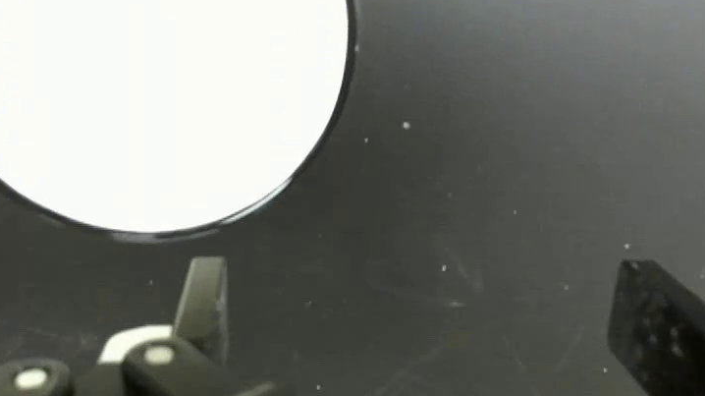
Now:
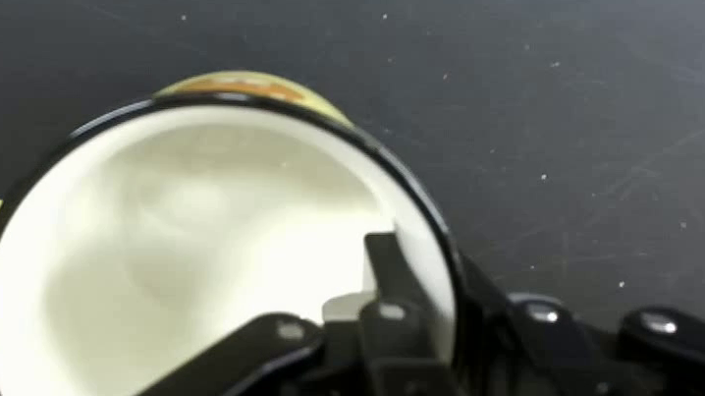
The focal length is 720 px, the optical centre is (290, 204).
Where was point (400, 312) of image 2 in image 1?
on the gripper
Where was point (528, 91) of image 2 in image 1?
[291, 325]
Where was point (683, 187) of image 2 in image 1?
[444, 384]
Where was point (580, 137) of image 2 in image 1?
[345, 354]
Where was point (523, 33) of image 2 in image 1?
[277, 284]
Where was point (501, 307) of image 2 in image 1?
on the gripper
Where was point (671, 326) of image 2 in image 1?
on the gripper
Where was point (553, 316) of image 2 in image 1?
on the gripper
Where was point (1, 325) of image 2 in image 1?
out of view
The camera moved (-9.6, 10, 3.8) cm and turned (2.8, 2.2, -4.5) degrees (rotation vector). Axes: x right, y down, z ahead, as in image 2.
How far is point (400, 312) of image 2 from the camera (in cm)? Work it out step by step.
Same point in image 1: it moves with the camera, so can't triangulate
Estimated depth ≈ 12.7 cm
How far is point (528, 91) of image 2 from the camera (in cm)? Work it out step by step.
Same point in image 1: (291, 325)
Lens distortion: small
Corrected for the turn = (291, 325) rotated by (-2.8, -2.2, 4.5) degrees = (252, 360)
Parallax in x = 252 - 528 = -276 px
Pixels from centre = 252 - 290 = -38 px
Depth = (focal length · move right - pixels from centre · move ahead) / parallax = (720 · (-9.6) - (-38) · 3.8) / (-276) = (-6912 - (-144.4)) / (-276) = -6767.6 / (-276) = 24.5 cm
